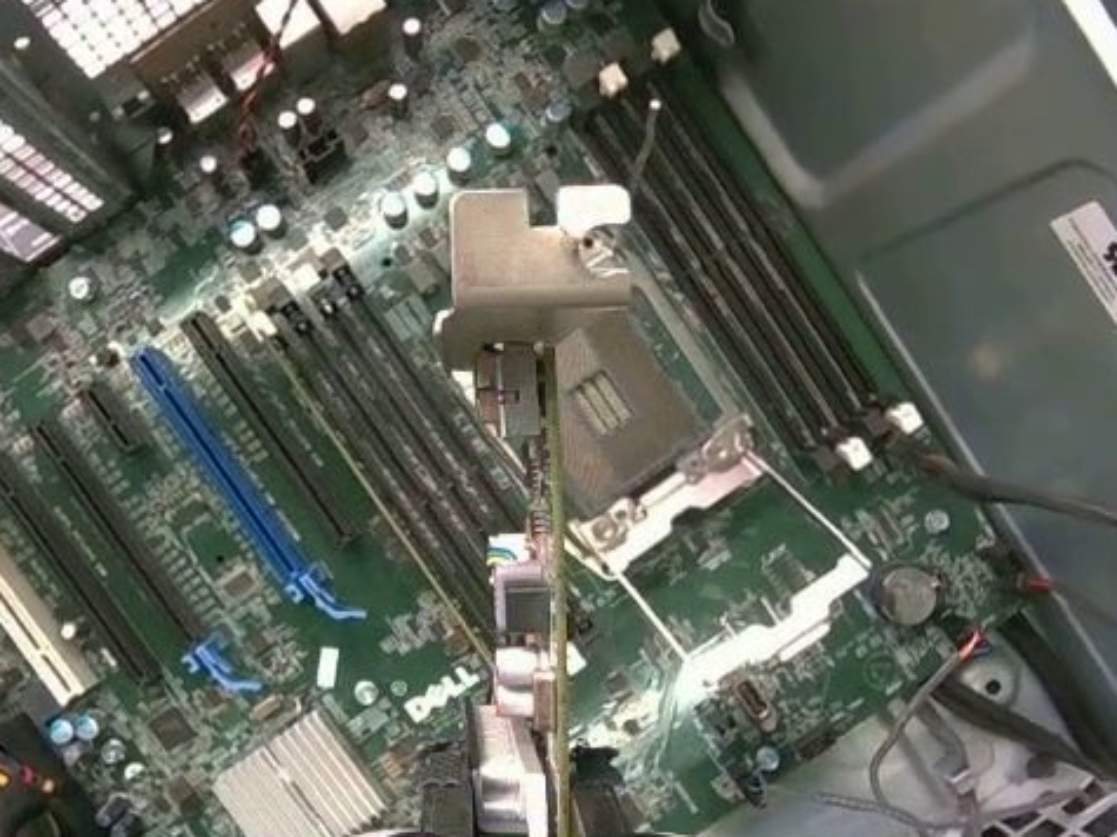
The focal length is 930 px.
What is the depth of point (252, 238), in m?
0.300
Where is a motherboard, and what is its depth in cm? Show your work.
Location: (201, 499)
Edge pixels: (65, 758), (800, 226)
Span in pixels = √((800 − 65)² + (758 − 226)²) = 907 px
Real span ≈ 30.3 cm
Distance from the camera = focal length × real span / span in pixels = 930 × 30.3 / 907 = 31.1 cm
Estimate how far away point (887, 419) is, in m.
0.299
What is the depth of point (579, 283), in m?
0.123
